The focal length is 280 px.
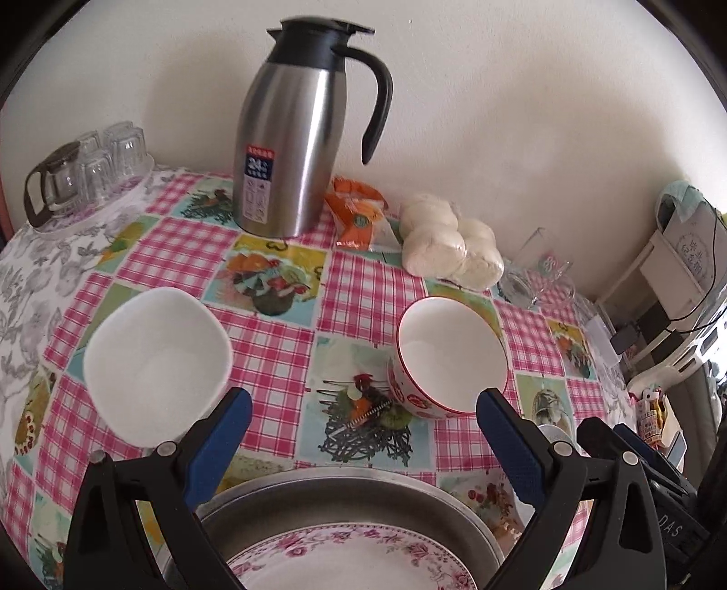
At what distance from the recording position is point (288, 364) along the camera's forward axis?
23.7 cm

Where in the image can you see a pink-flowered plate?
(346, 558)

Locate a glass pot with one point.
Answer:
(62, 182)

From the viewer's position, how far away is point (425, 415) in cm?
21.1

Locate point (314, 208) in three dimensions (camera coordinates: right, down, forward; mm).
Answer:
(-61, -133, 336)

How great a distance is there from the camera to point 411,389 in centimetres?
19.8

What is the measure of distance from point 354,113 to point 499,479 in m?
0.508

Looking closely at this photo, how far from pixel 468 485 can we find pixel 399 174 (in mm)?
446

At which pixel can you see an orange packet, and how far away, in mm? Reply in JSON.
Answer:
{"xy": [359, 213], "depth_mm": 333}

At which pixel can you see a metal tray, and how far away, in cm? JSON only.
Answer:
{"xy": [282, 495], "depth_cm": 13.1}

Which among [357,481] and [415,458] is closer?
[357,481]

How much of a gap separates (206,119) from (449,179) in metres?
0.434

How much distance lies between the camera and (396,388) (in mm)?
226

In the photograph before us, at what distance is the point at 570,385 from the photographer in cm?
32.8

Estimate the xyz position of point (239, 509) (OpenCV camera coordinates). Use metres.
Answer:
(-0.069, 0.110, 0.116)

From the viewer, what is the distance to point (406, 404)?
22.5 cm

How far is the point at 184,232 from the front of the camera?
29.2cm

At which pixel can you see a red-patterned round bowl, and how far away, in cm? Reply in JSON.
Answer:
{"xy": [455, 354], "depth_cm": 26.7}

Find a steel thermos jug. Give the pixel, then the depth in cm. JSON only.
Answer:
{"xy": [291, 150], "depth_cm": 25.0}

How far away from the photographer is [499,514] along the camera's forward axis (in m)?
0.194

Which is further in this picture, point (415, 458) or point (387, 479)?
point (415, 458)

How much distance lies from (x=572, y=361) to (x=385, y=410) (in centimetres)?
34.6

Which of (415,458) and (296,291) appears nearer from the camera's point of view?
(415,458)
